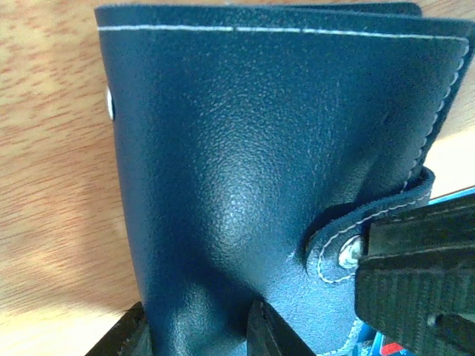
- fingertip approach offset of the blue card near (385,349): 3.3 centimetres.
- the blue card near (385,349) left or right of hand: Right.
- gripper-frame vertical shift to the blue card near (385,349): Down by 5.0 centimetres.
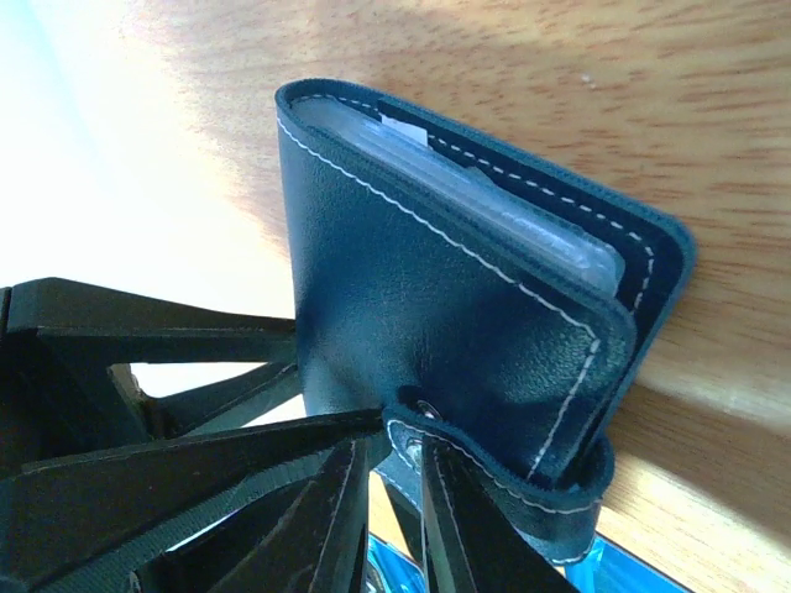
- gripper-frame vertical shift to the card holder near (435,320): Up by 3.4 centimetres.
